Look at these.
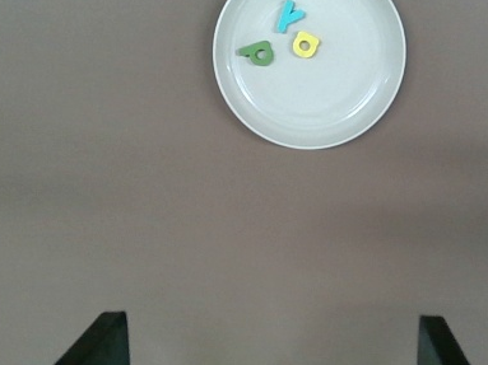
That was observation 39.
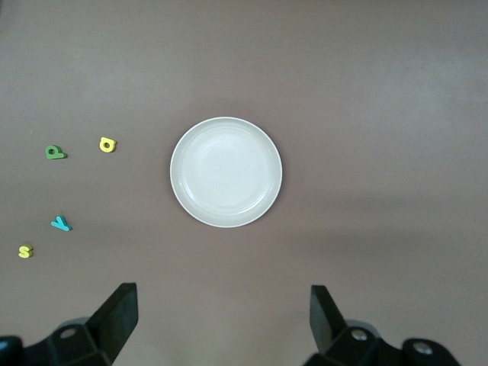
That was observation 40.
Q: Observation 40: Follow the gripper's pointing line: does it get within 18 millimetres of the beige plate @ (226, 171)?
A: No
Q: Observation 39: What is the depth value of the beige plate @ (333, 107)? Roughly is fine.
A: Approximately 542 millimetres
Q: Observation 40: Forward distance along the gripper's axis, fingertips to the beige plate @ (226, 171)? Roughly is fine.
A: Approximately 386 millimetres
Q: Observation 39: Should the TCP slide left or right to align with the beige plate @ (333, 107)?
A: Right
